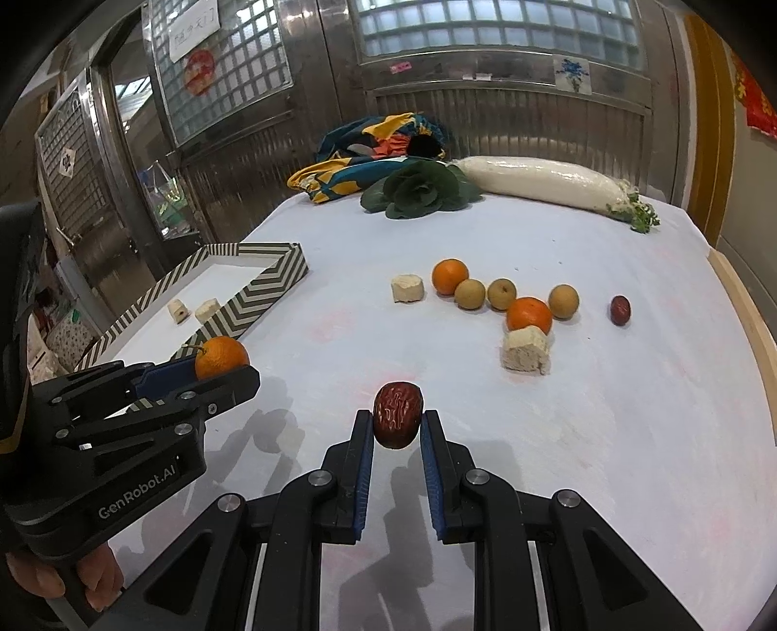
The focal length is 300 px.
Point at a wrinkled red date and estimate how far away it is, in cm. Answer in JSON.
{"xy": [397, 414], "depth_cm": 11.4}
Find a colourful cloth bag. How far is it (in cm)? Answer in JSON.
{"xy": [368, 145], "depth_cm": 53.6}
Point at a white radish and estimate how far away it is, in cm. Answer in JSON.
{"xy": [543, 183], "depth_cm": 35.5}
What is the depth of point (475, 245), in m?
0.306
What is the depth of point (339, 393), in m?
0.196
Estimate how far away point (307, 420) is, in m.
0.184
